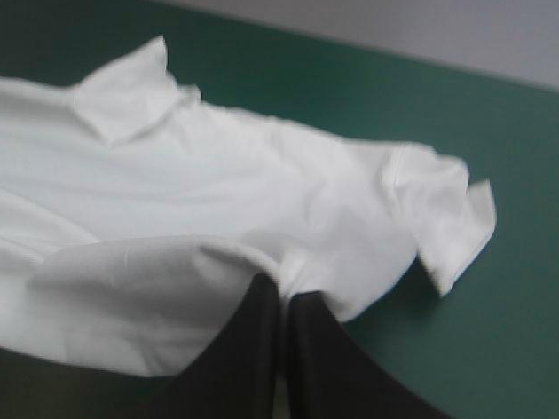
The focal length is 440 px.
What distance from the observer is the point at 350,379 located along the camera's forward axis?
7.3 cm

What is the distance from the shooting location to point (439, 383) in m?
0.39

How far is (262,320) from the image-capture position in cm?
9.3

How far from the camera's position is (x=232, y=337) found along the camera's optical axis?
86mm

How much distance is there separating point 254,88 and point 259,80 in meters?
0.02

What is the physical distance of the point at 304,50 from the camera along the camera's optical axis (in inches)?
25.88

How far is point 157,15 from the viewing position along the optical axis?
2.317 ft

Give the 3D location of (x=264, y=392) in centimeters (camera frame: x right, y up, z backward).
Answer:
(-0.2, -2.8, -6.9)

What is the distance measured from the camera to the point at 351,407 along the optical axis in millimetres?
64

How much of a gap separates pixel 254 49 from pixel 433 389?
511 mm

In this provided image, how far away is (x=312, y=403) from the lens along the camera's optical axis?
65 mm

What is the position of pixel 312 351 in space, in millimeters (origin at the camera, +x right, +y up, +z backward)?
(6, -26, -82)

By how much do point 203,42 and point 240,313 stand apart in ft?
2.12

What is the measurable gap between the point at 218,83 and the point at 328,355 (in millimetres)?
580

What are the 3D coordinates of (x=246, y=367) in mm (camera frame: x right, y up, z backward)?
(-6, -27, -76)

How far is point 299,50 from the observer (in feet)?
2.16

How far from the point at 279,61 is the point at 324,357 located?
616mm
